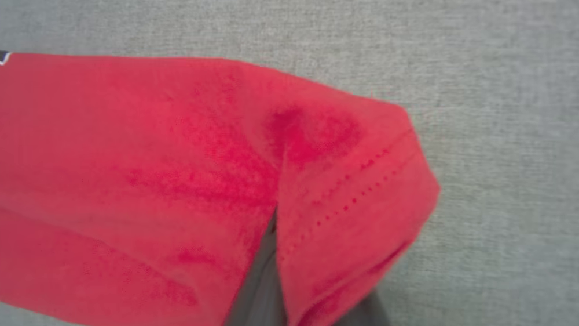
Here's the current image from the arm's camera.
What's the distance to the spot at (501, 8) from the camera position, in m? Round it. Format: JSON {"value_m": 0.11}
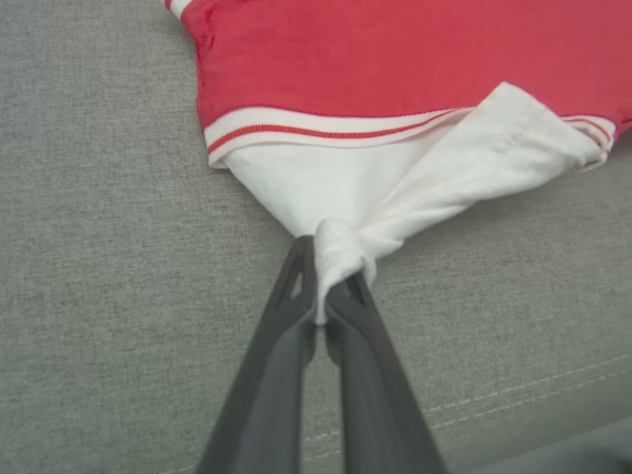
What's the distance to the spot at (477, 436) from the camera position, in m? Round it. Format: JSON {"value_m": 0.15}
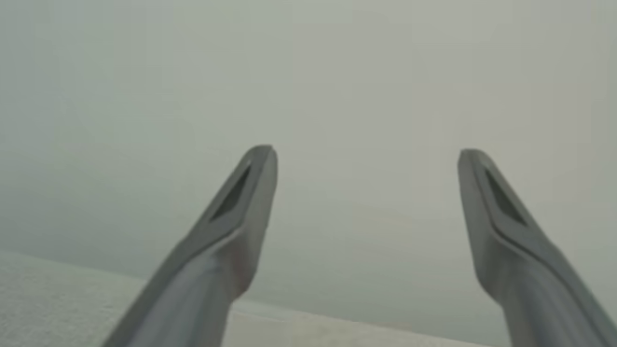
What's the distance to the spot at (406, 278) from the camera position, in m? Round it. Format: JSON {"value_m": 0.63}
